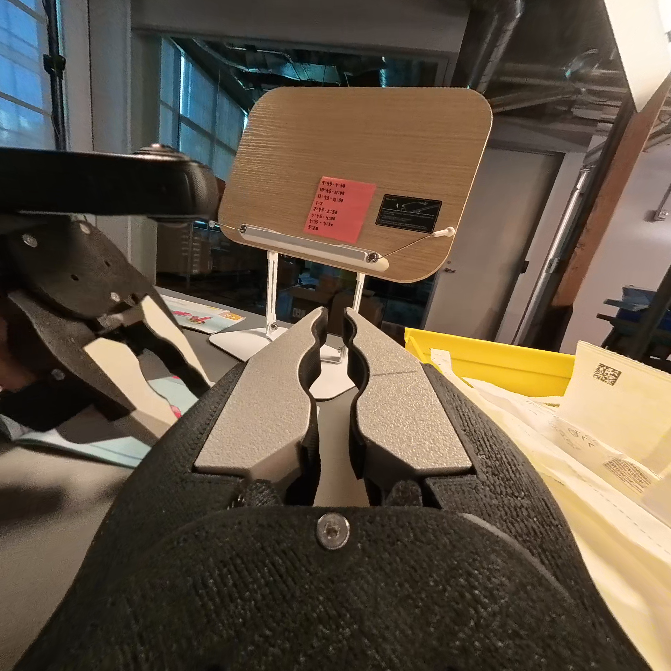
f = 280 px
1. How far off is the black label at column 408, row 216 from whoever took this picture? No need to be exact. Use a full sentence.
The camera is separated from the black label at column 408, row 216 by 33 cm.
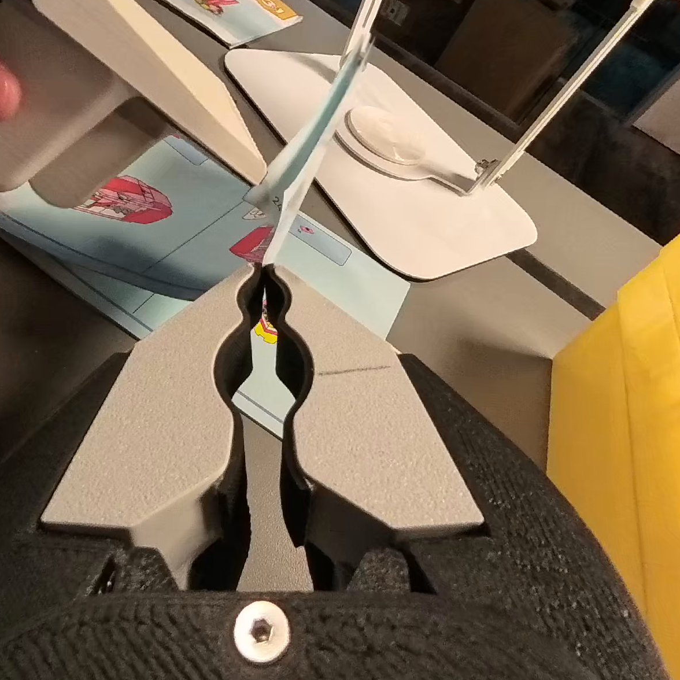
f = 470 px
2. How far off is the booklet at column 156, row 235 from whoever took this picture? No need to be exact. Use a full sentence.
The camera is separated from the booklet at column 156, row 235 by 20 cm.
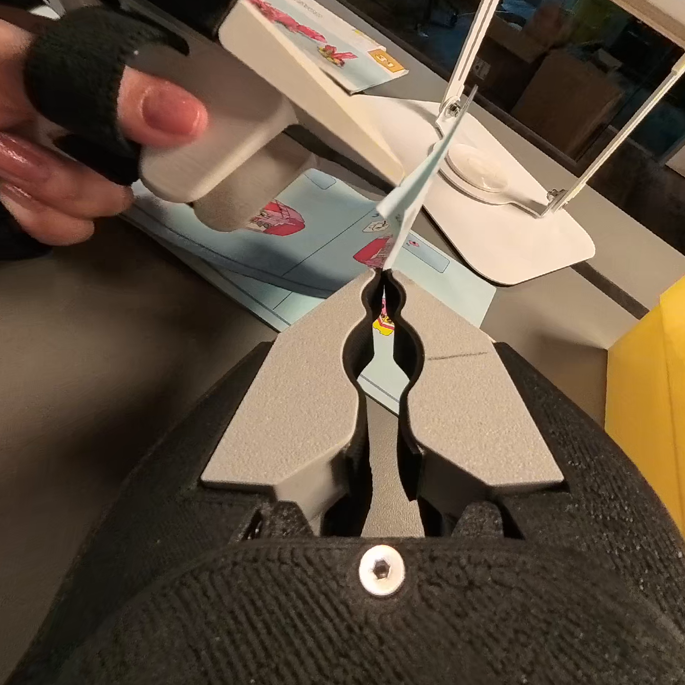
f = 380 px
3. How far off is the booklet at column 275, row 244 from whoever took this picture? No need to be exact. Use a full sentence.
The camera is separated from the booklet at column 275, row 244 by 21 cm.
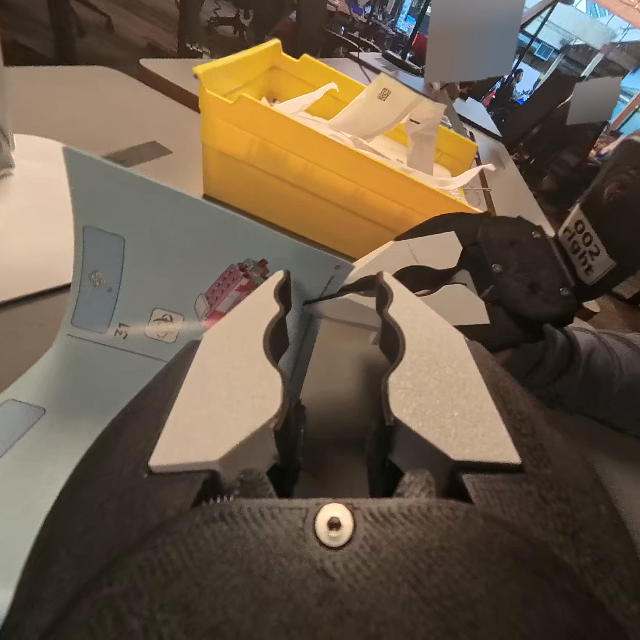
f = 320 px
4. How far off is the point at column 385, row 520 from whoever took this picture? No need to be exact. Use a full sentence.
The camera is separated from the point at column 385, row 520 by 5 cm.
